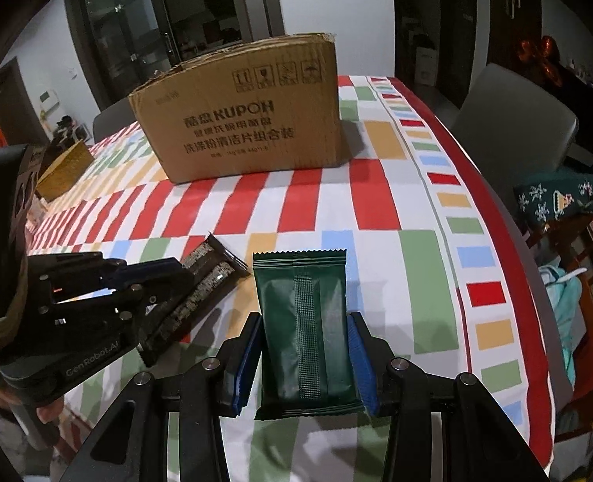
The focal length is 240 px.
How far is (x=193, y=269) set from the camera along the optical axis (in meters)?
0.190

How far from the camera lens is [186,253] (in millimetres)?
229

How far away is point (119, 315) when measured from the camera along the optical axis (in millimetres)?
92

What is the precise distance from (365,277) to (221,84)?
22.3 cm

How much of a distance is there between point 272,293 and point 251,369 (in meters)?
0.045

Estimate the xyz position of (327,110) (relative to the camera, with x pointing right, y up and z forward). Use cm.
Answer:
(3.0, 12.9, 21.1)

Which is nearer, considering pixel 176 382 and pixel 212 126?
pixel 176 382

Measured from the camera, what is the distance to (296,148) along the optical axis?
25.4cm

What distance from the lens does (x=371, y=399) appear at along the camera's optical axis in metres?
0.066

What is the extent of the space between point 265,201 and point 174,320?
152 mm

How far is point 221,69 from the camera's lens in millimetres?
178

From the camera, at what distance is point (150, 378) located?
0.210 feet

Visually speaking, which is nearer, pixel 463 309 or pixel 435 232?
pixel 463 309

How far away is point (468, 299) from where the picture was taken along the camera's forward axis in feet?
0.512

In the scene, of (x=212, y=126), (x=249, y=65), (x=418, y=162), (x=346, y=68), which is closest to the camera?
(x=249, y=65)

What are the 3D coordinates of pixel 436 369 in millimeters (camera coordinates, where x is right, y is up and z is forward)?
(99, -89, 131)

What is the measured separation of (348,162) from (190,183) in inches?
8.31

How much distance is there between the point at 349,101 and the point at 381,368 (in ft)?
1.550

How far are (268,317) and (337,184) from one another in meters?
0.182

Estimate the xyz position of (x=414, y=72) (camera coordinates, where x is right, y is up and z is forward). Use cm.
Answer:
(160.1, 238.3, 245.5)

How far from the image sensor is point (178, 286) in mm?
149

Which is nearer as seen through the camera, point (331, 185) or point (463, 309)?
point (463, 309)

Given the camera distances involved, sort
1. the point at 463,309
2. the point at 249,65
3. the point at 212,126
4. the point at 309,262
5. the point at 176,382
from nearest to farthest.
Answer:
the point at 176,382 < the point at 309,262 < the point at 463,309 < the point at 249,65 < the point at 212,126
